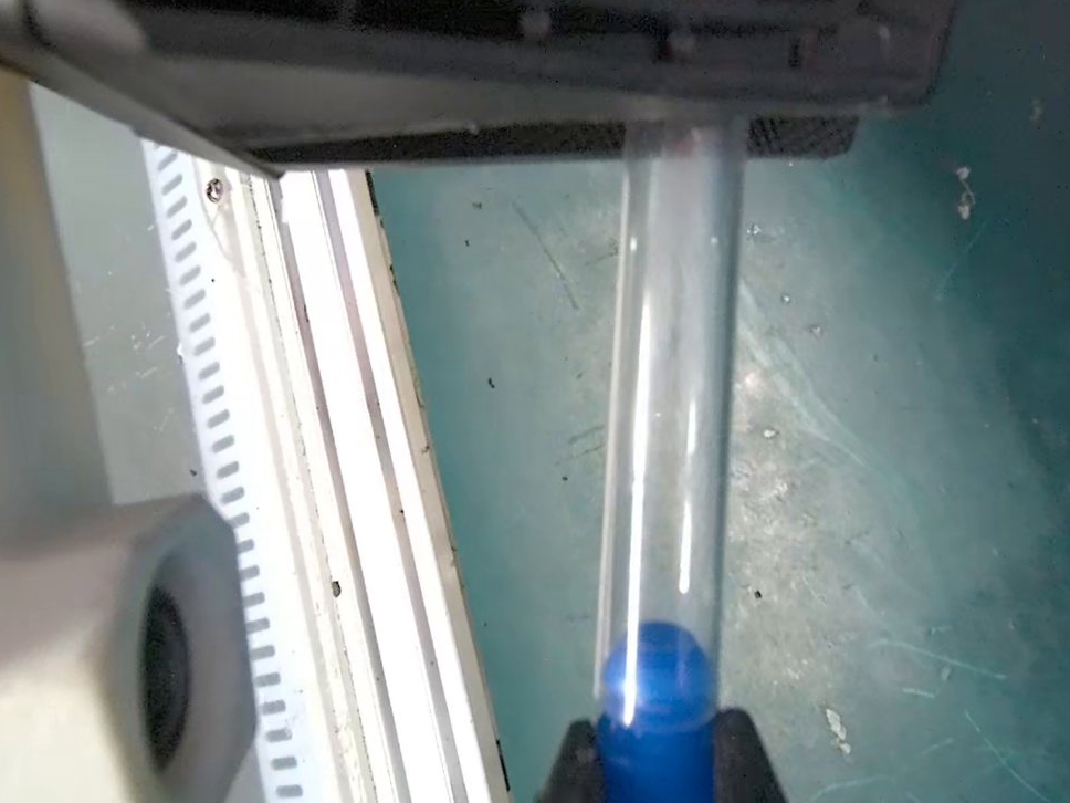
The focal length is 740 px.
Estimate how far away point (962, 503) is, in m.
0.191
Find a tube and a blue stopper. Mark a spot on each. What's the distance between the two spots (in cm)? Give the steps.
Tube: pixel (673, 355), depth ≈ 8.9 cm
Blue stopper: pixel (658, 752), depth ≈ 8.5 cm
Difference across the image ≈ 4.2 cm
Depth difference = 8.9 - 8.5 = 0.4 cm
Distance = √(difference across the image² + depth difference²) = √(4.2² + 0.4²) = 4.2 cm
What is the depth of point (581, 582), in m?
0.247
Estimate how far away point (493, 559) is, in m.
0.265
